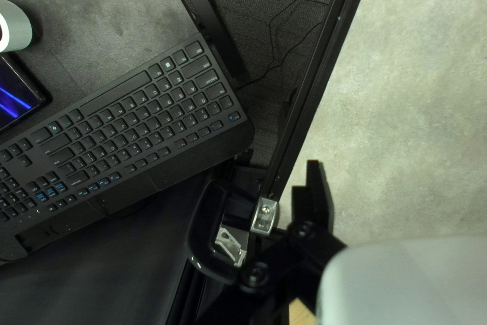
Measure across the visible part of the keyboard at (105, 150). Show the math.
Real size ~ 12.7 cm
Edge pixels: (78, 101), (123, 182)
Size in the image = sqrt((123 - 78)**2 + (182 - 101)**2) = 93 px
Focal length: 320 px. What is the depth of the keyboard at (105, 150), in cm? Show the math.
Depth = focal length * real size / size in the image = 320 * 12.7 / 93 = 43.7 cm
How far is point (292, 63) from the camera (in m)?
1.127
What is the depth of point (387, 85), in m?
0.272
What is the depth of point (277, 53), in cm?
111.3
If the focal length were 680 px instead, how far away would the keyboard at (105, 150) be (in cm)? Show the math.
Depth = focal length * real size / size in the image = 680 * 12.7 / 93 = 92.9 cm
